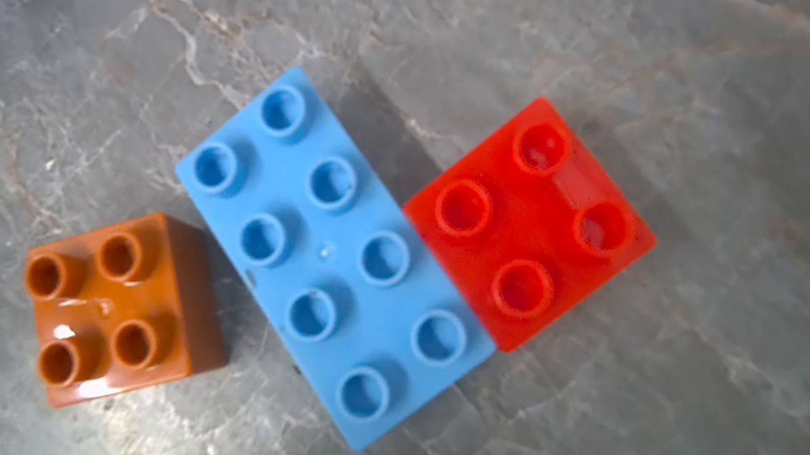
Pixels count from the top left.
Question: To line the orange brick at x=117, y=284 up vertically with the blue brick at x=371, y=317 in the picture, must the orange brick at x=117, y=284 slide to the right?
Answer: yes

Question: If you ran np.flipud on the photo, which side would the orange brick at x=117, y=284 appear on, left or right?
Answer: left

